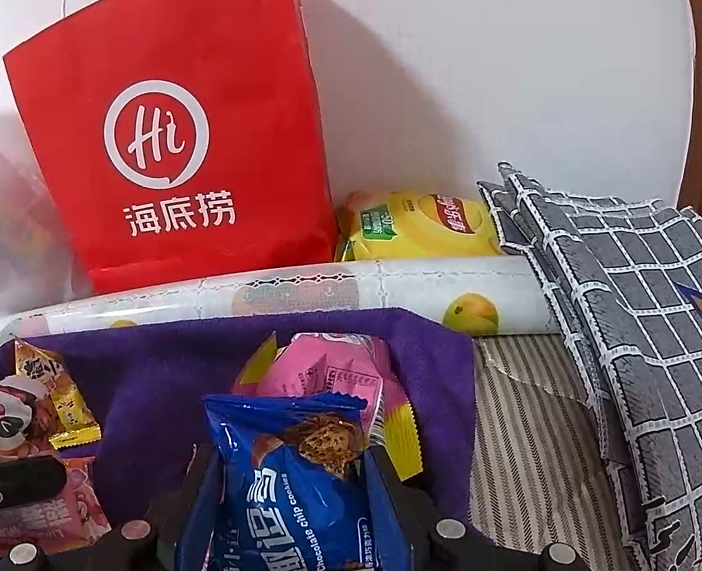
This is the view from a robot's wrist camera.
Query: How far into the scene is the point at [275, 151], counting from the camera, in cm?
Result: 24.7 centimetres
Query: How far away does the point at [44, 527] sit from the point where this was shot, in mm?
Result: 100 millimetres
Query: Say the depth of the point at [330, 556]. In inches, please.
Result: 3.6 inches
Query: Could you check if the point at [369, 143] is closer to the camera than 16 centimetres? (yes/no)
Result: no
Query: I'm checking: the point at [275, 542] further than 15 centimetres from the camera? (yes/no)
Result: no
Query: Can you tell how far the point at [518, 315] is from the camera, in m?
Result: 0.257 metres
